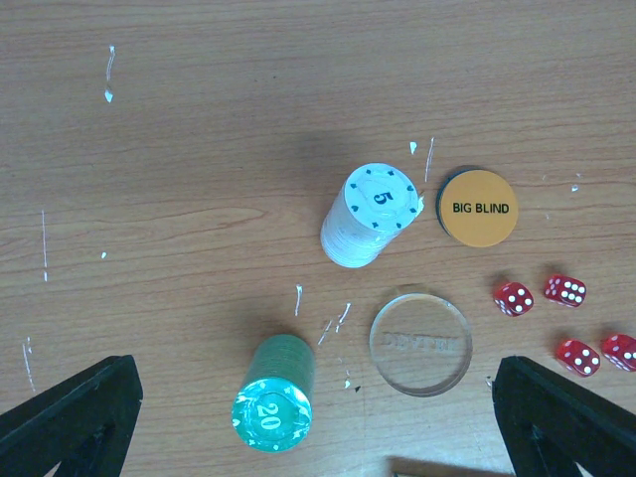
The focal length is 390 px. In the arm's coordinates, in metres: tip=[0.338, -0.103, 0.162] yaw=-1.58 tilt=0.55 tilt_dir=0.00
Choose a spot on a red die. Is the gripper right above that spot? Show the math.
Red die: at (579, 358)
Going straight down, the gripper lands at: (319, 322)
Error right in the picture: about 0.151 m
Error up in the picture: about -0.020 m
Picture right, in the arm's axes = (cos(yaw), sin(yaw)) = (cos(-1.58), sin(-1.58)) = (-0.009, -1.000)
Picture up, in the arm's axes = (-sin(yaw), cos(yaw)) = (1.000, -0.009)
Move = error right * picture right + error up * picture up = 0.151 * (-0.009, -1.000) + (-0.020) * (1.000, -0.009) = (-0.021, -0.151) m
Goal = tip + move = (0.338, -0.103) + (-0.021, -0.151) = (0.317, -0.254) m
Length of the move = sqrt((-0.021)^2 + (-0.151)^2) = 0.152 m
Lined up (within 0.02 m)? 0.152 >= 0.02, so no
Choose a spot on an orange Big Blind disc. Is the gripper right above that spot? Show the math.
Orange Big Blind disc: at (478, 209)
Going straight down, the gripper lands at: (319, 322)
Error right in the picture: about 0.099 m
Error up in the picture: about 0.070 m
Picture right, in the arm's axes = (cos(yaw), sin(yaw)) = (cos(-1.58), sin(-1.58)) = (-0.009, -1.000)
Picture up, in the arm's axes = (-sin(yaw), cos(yaw)) = (1.000, -0.009)
Move = error right * picture right + error up * picture up = 0.099 * (-0.009, -1.000) + 0.070 * (1.000, -0.009) = (0.069, -0.100) m
Goal = tip + move = (0.338, -0.103) + (0.069, -0.100) = (0.407, -0.203) m
Length of the move = sqrt(0.069^2 + (-0.100)^2) = 0.121 m
Lined up (within 0.02 m)? 0.121 >= 0.02, so no
